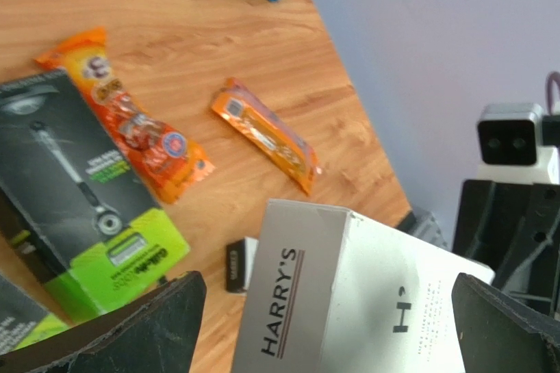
From the camera's perspective, does the small orange packet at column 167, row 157 sit right or left of the hand?
Answer:
Left.
When the small orange packet is the comparison point, does the box at column 349, row 340 sit farther from the camera or closer to it?
Answer:
Closer.
Which way along the image's horizontal axis does the box at column 349, row 340 need to go to meet the small orange packet? Reply with left or right.
Answer:
Left.
When the box at column 349, row 340 is moved to the small orange packet, is the motion up or down in the image?
Answer:
Up.
